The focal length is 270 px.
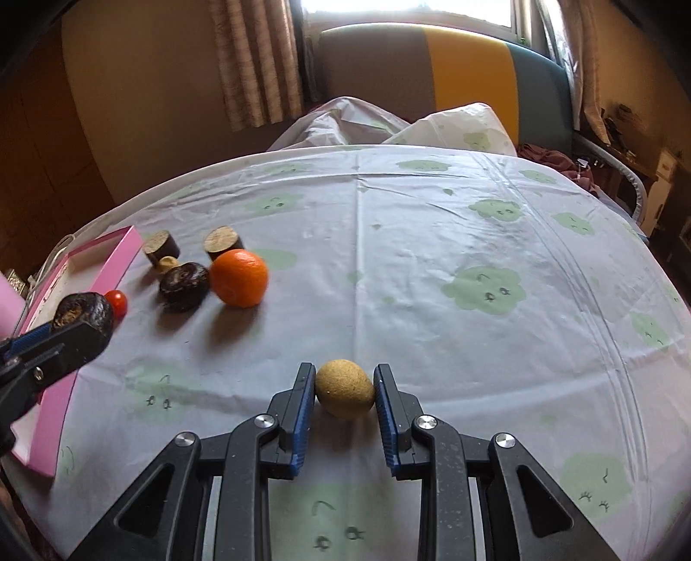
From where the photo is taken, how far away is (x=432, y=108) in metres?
0.734

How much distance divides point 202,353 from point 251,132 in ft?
3.913

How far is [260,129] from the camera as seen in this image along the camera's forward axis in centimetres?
96.3

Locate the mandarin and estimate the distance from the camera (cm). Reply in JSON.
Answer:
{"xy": [239, 278], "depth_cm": 15.5}

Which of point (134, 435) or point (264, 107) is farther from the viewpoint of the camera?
point (264, 107)

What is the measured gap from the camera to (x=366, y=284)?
0.585ft

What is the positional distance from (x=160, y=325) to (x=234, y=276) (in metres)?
0.086

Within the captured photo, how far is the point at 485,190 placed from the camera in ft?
0.827

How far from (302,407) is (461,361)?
0.091 meters

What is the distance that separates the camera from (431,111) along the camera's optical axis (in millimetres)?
742

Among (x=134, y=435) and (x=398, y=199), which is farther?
(x=398, y=199)

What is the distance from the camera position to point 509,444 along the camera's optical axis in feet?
0.205

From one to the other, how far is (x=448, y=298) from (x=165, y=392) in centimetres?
19.4

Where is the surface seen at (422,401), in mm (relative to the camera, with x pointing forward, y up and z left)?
(122, -50, -40)

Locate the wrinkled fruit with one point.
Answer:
[84,312]

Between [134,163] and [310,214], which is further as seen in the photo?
[134,163]

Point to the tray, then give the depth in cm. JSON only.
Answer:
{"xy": [125, 255], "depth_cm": 23.1}

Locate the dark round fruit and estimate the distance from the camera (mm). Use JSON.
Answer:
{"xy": [184, 281], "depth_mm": 173}

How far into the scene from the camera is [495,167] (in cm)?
29.6

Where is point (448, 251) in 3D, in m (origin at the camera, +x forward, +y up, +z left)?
(0.192, 0.038, -0.082)

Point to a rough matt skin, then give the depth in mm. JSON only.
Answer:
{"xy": [344, 388], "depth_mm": 109}

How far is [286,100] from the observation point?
0.765m
